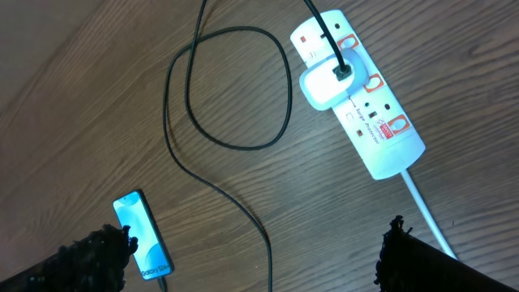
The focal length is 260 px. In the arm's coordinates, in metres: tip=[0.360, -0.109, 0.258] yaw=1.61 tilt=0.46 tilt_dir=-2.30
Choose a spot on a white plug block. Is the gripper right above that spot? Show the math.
White plug block: at (374, 118)
Going straight down, the gripper lands at: (327, 149)
Gap right in the picture ~ 0.053 m
Gap up in the picture ~ 0.041 m
Picture right, in the arm's axes = (cos(yaw), sin(yaw)) = (cos(1.61), sin(1.61)) = (-0.039, 0.999)
Picture up, in the arm's axes = (-sin(yaw), cos(yaw)) = (-0.999, -0.039)
Move = gap right * picture right + gap up * picture up = 0.053 * (-0.039, 0.999) + 0.041 * (-0.999, -0.039) = (-0.043, 0.051) m
Goal = tip + move = (0.360, -0.109) + (-0.043, 0.051) = (0.317, -0.058) m
Distance to move = sqrt((-0.043)**2 + 0.051**2) = 0.067 m
Lined up (within 0.02 m)? 0.067 >= 0.02, so no
